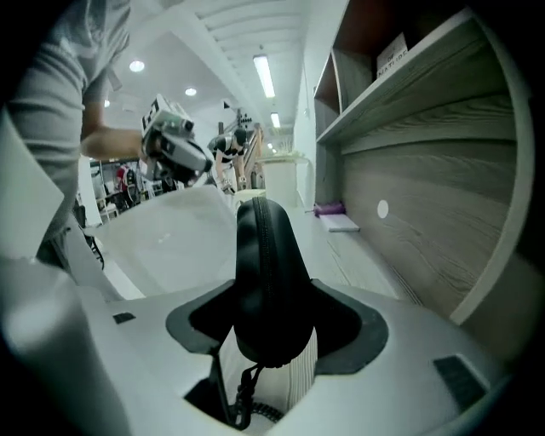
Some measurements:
Prompt: Which one is closer up, point (325, 128) or point (354, 134)?
A: point (325, 128) B: point (354, 134)
Response: B

Prompt: How far is point (335, 207) beyond point (183, 242) as seen from the camera?
A: 26.2 centimeters B: 45.4 centimeters C: 136.5 centimeters D: 78.7 centimeters
Response: A

Prompt: Next: point (299, 238) or point (190, 226), which is closer to the camera?
A: point (299, 238) B: point (190, 226)
Response: B

Prompt: I want to know how far point (197, 224) is from the camera.
A: 8.0 centimeters B: 16.9 centimeters C: 36.0 centimeters D: 3.7 centimeters
Response: C

